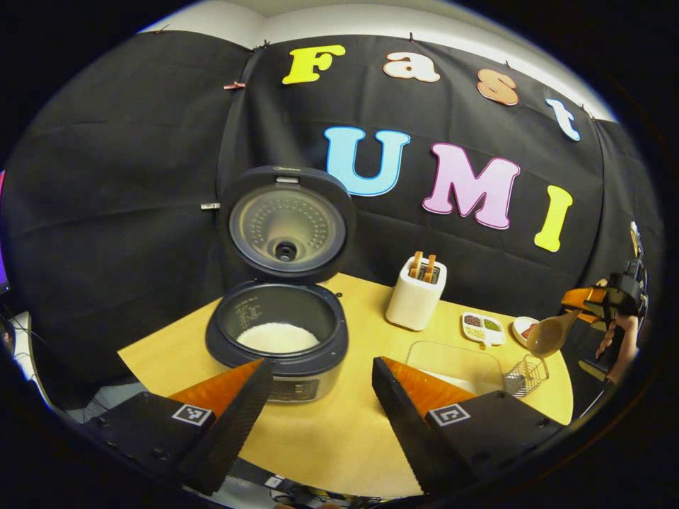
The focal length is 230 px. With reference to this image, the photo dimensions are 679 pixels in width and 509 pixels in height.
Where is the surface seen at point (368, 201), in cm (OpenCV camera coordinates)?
(11.2, -23.4, 84.6)

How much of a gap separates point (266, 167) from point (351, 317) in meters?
0.49

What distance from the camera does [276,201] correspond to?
0.34 meters

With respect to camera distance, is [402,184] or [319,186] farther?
[402,184]

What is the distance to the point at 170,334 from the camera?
1.295 feet

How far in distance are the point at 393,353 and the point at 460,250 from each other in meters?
0.54

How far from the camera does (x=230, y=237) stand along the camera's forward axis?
14.89 inches

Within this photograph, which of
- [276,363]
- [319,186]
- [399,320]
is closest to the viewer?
[276,363]

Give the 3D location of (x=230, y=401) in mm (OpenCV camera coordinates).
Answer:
(-51, 81, 78)

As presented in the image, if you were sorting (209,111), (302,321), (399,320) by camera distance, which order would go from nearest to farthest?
(302,321), (399,320), (209,111)

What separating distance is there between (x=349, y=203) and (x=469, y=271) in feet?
2.30

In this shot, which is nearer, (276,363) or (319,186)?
(276,363)

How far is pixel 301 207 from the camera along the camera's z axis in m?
0.35

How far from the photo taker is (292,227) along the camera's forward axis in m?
0.39

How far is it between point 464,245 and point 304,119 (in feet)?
2.90

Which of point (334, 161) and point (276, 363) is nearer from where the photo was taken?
point (276, 363)

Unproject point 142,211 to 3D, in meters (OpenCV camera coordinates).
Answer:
(-0.740, -0.192, 0.597)

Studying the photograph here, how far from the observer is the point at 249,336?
406 millimetres

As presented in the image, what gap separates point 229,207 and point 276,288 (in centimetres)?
20.5

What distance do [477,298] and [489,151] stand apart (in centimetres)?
68.1

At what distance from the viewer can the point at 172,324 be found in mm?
429

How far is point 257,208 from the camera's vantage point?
34.8 centimetres

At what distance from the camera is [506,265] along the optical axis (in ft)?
2.42
